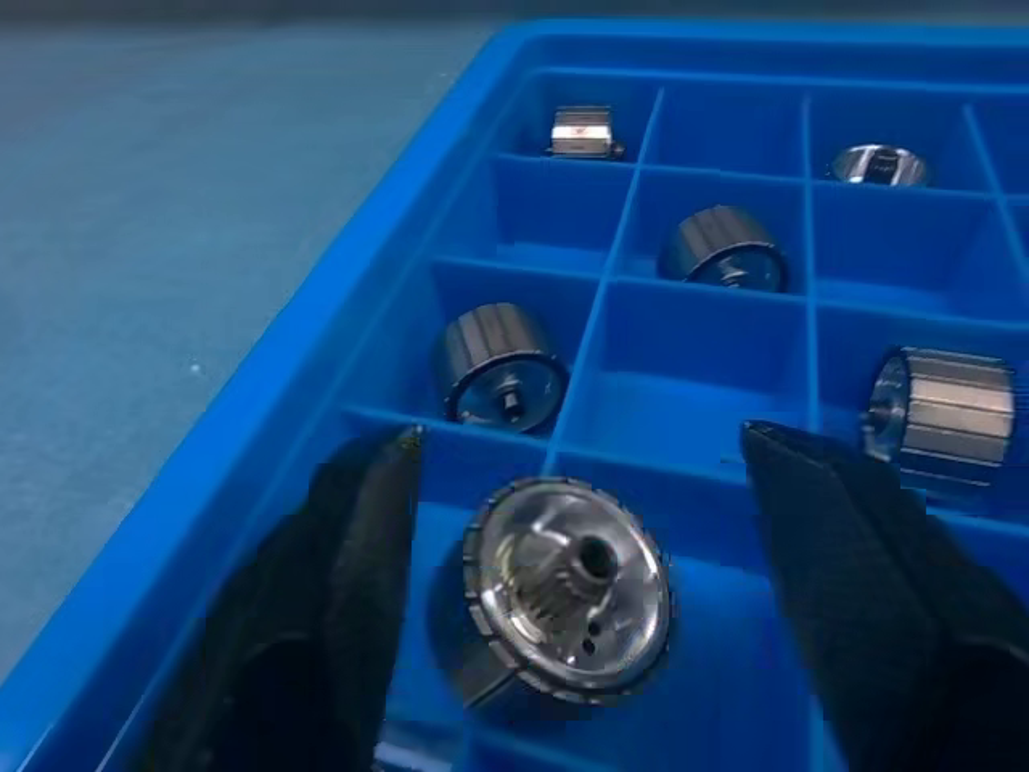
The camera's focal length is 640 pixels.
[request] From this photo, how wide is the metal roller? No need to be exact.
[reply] About 4 centimetres.
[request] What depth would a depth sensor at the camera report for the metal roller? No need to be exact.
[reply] I'd say 11 centimetres.
